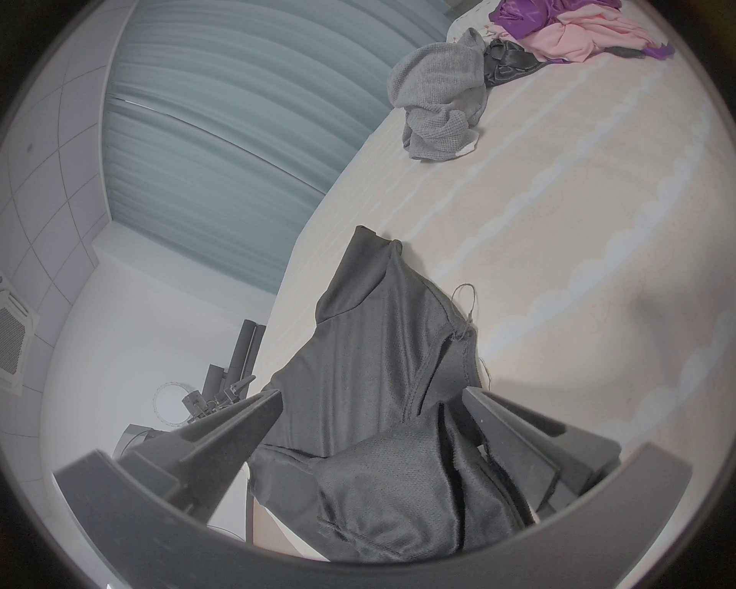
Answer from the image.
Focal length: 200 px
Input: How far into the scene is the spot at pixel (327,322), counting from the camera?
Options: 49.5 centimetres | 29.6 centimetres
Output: 29.6 centimetres
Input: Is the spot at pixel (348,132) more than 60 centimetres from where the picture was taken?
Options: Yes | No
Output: Yes
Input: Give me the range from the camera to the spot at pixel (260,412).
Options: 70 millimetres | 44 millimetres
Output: 70 millimetres
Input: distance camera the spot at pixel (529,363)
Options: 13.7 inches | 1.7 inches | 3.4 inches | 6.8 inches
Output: 3.4 inches
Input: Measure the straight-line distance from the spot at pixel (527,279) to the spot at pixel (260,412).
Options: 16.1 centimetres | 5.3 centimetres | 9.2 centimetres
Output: 16.1 centimetres
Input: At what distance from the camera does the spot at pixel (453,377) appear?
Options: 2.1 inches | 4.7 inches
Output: 4.7 inches
